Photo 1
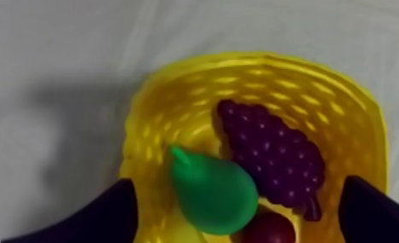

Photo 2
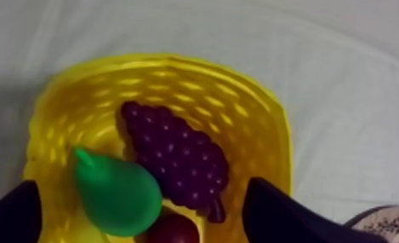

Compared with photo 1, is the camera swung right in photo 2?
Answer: yes
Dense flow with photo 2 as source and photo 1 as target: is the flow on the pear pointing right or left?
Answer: right
